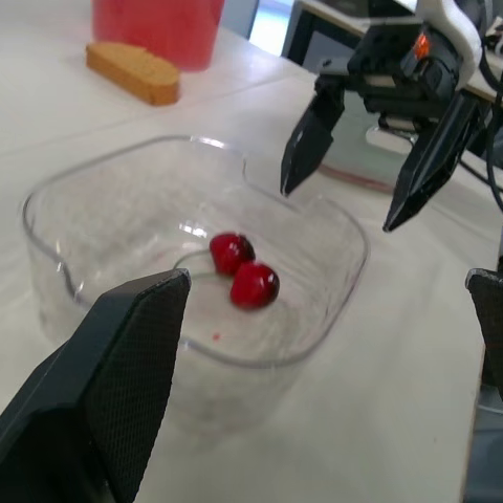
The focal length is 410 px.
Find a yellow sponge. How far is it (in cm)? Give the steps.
Position in the image: (132, 71)
Edge pixels: (87, 45), (179, 94)
Apparent size = sqrt((179 - 87)^2 + (94 - 45)^2) = 104 px
True size: about 11.7 cm
Depth = focal length * true size / apparent size = 410 * 11.7 / 104 = 46.1 cm
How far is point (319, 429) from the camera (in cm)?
22.5
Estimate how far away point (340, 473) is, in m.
0.210
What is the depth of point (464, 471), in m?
0.240
